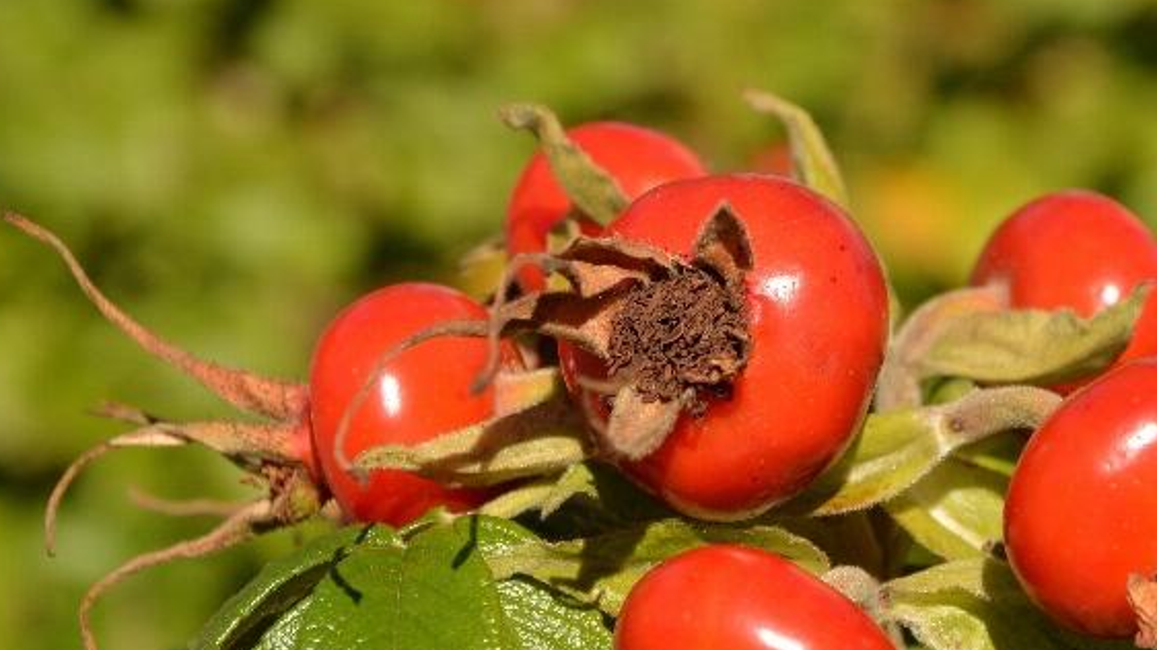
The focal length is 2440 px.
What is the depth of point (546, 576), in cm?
17.2
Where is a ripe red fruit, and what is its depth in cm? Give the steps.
Pixel: (783, 360)
Edges: (725, 517), (795, 184)
Apparent size = √((795 - 725)² + (517 - 184)²) = 340 px
Real size ≈ 2.3 cm
Distance = focal length · real size / apparent size = 2440 · 2.3 / 340 = 16.5 cm
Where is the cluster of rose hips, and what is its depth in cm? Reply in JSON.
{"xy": [777, 406], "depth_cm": 16.5}
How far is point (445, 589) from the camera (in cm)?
16.6
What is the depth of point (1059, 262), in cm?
18.8
